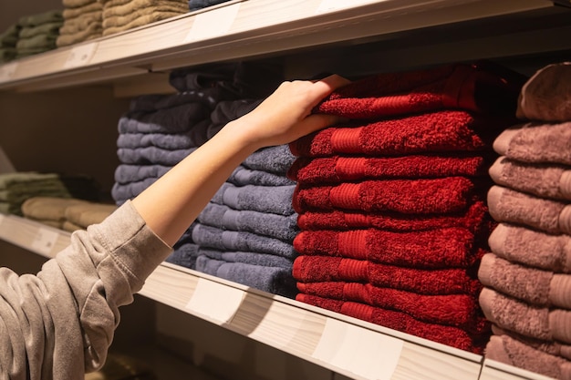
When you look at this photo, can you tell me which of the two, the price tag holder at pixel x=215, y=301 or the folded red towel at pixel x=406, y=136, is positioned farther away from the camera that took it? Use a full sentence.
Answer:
From the camera's viewpoint, the farther of the price tag holder at pixel x=215, y=301 and the folded red towel at pixel x=406, y=136 is the price tag holder.
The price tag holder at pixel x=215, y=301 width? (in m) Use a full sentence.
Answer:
From the image, the width of the price tag holder at pixel x=215, y=301 is estimated at 0.08 m.
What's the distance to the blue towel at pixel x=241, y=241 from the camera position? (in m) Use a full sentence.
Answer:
The estimated depth of the blue towel at pixel x=241, y=241 from the camera is 1.51 m.
